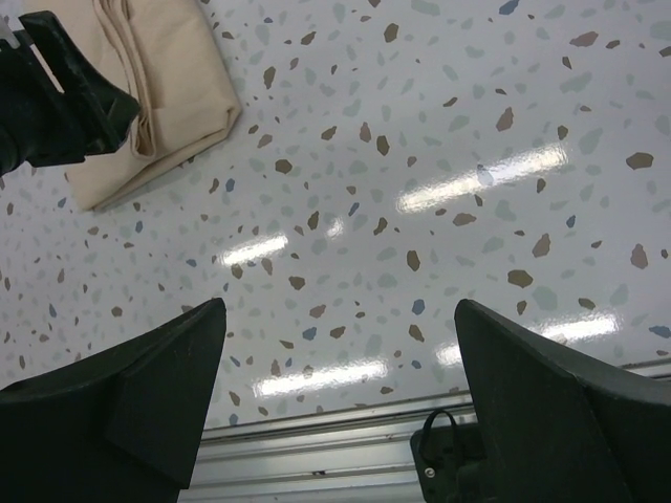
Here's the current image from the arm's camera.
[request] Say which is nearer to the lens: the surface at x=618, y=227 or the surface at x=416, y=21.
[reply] The surface at x=618, y=227
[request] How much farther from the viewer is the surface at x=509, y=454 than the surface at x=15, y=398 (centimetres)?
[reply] 4.4 cm
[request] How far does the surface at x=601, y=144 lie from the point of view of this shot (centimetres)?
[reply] 34.8 cm
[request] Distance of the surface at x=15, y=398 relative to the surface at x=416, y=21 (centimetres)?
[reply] 44.0 cm
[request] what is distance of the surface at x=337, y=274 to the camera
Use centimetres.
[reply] 43.2 cm
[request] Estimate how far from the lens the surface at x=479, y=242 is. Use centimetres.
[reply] 38.4 cm
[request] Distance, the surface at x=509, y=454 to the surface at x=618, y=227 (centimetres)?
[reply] 31.8 cm
